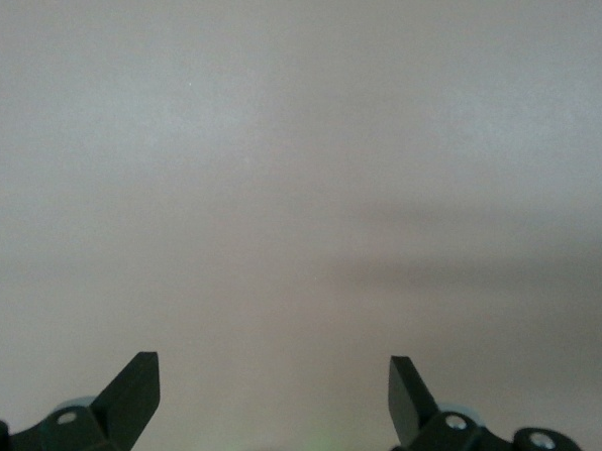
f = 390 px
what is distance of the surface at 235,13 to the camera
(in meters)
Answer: 0.557 m
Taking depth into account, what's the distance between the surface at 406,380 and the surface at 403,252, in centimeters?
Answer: 49.8 cm
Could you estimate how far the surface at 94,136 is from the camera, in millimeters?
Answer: 587 mm
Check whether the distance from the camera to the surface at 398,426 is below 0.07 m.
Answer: no
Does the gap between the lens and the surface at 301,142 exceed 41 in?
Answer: no
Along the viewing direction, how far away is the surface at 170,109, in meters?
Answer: 0.580 m
